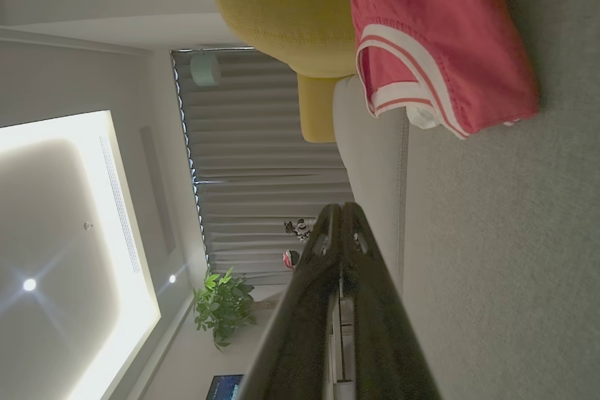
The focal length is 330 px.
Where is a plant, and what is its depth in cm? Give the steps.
Position in the image: (221, 298)
Opposite edges: (204, 281), (240, 326)
Apparent size = √((240 - 204)² + (326 - 281)²) = 58 px
Physical size ≈ 63.6 cm
Distance from the camera = focal length × physical size / apparent size = 330 × 63.6 / 58 = 361.9 cm
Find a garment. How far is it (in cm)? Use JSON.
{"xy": [442, 62], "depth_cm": 19.6}
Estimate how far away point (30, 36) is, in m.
1.962
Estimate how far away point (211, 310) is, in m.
3.345
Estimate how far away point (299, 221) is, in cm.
389.5
